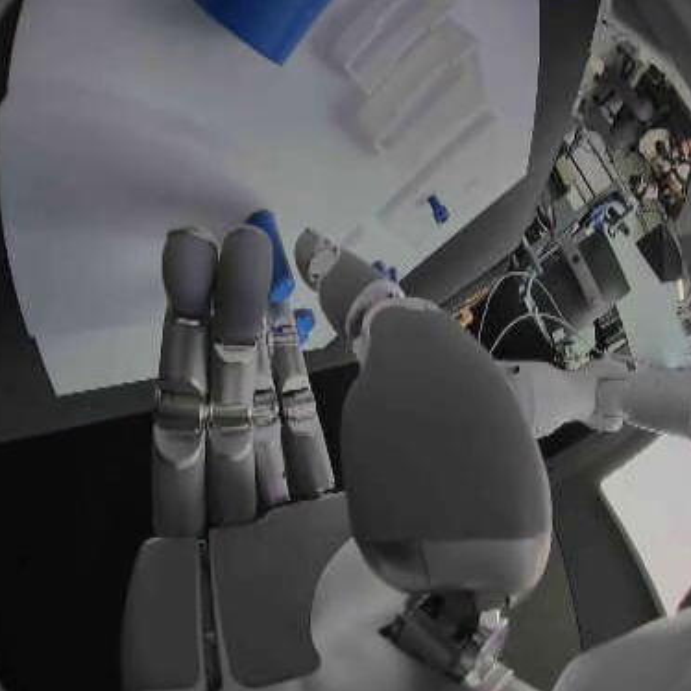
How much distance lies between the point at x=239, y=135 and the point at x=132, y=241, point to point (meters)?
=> Approximately 0.069 metres.
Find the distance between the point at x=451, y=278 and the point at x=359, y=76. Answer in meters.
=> Approximately 0.478 metres.
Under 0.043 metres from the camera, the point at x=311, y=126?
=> No.
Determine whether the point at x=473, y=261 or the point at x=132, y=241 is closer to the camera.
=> The point at x=132, y=241.
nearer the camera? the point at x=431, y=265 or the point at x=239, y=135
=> The point at x=239, y=135.
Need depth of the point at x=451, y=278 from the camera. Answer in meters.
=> Approximately 0.504 metres.
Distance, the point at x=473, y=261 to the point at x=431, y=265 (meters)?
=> Approximately 0.178 metres.
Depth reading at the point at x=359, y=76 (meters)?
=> Approximately 0.083 metres.
